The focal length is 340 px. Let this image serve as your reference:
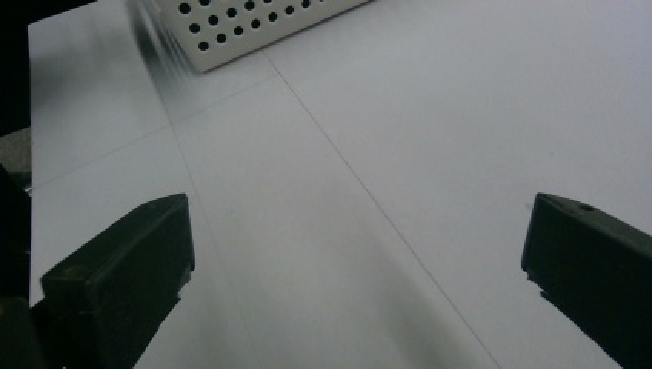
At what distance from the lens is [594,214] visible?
7.6 centimetres

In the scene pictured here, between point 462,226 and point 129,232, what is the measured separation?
157 millimetres

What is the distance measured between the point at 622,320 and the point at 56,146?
33.5cm

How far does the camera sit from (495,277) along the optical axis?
160mm

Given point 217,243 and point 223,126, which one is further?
point 223,126

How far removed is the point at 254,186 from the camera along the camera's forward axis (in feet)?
0.69

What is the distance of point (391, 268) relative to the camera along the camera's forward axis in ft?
0.56

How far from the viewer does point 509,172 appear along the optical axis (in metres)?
0.19

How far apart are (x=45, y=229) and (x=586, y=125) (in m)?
0.35

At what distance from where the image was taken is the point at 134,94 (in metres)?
0.28

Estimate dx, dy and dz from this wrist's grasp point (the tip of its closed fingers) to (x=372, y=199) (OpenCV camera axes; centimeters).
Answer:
(1.9, 0.2, 8.1)

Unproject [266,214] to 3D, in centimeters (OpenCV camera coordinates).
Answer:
(-3.5, 1.8, 19.8)

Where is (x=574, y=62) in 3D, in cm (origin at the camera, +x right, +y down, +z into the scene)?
(17.2, -8.4, 22.8)

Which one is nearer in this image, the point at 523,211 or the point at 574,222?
the point at 574,222

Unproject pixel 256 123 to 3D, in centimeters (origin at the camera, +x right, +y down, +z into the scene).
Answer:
(-5.0, -4.3, 24.0)

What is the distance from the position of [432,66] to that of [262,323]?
0.679ft

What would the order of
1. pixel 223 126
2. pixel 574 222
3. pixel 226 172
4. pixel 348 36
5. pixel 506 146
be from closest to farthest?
pixel 574 222 → pixel 506 146 → pixel 226 172 → pixel 223 126 → pixel 348 36

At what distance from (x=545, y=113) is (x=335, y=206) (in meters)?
0.14

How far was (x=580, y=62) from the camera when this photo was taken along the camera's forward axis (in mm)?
228

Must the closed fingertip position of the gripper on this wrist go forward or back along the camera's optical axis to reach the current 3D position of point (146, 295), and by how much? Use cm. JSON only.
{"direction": "back", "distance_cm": 4.6}

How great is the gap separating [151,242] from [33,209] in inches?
8.94

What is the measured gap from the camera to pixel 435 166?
19.9 centimetres

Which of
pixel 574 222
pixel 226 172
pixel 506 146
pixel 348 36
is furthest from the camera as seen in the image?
pixel 348 36

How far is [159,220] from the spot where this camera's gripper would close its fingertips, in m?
0.06

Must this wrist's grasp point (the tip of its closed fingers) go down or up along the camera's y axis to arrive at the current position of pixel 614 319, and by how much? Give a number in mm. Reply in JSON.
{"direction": "down", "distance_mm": 21}

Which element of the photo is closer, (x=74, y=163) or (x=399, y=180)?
(x=399, y=180)

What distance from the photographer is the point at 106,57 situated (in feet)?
1.04
